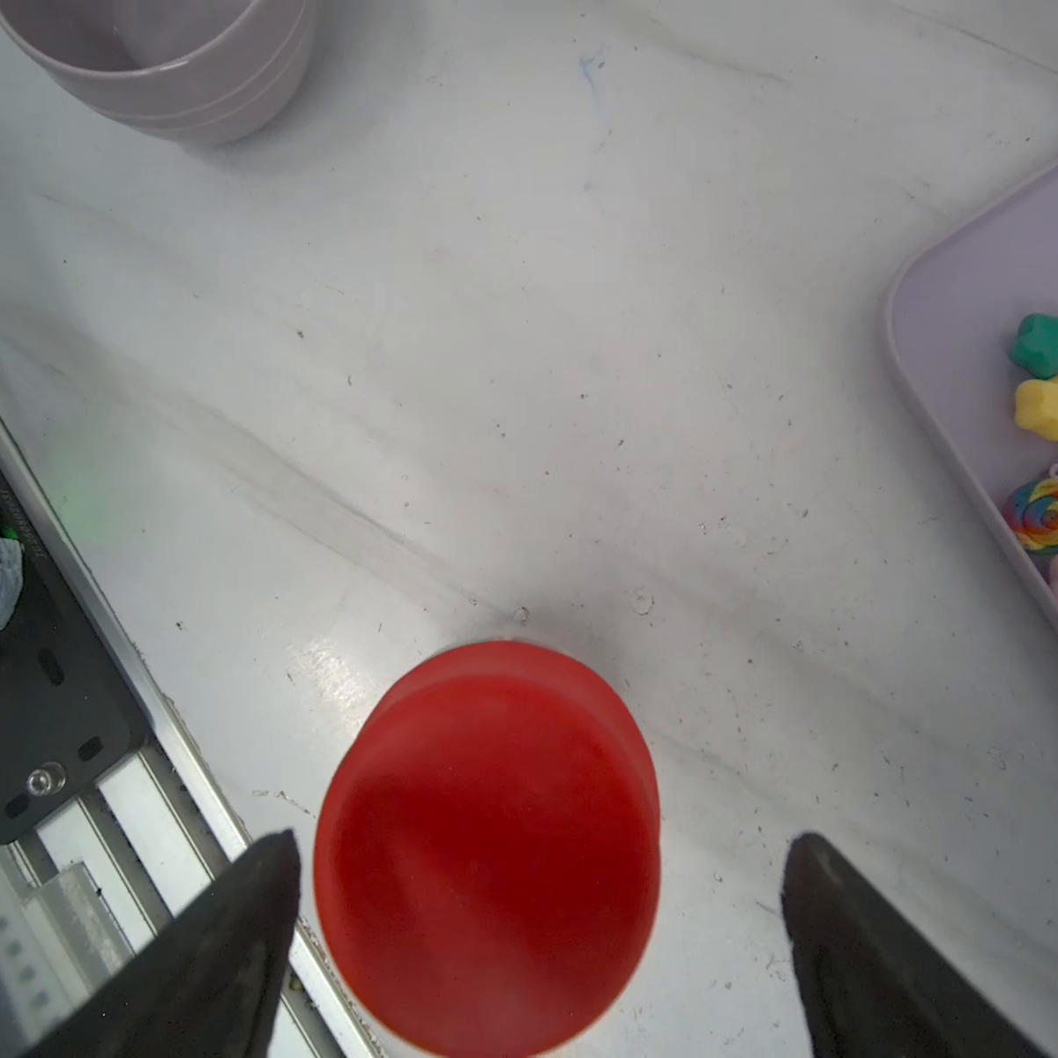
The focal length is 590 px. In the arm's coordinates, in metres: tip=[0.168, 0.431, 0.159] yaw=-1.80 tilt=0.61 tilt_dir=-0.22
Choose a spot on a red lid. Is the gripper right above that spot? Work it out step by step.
Red lid: at (485, 853)
Spot straight below the gripper: (543, 842)
Offset right in the picture ≈ -0.011 m
Offset up in the picture ≈ -0.002 m
Picture right, in the arm's axes = (cos(yaw), sin(yaw)) = (cos(-1.80), sin(-1.80)) = (-0.227, -0.974)
Picture up, in the arm's axes = (-sin(yaw), cos(yaw)) = (0.974, -0.227)
Move = offset right · picture right + offset up · picture up = -0.011 · (-0.227, -0.974) + (-0.002) · (0.974, -0.227) = (0.001, 0.011) m
Target = tip + move = (0.168, 0.431) + (0.001, 0.011) = (0.169, 0.442) m
Length of the move = √(0.001² + 0.011²) = 0.011 m
Lined up (within 0.02 m)? 0.011 < 0.02, so yes
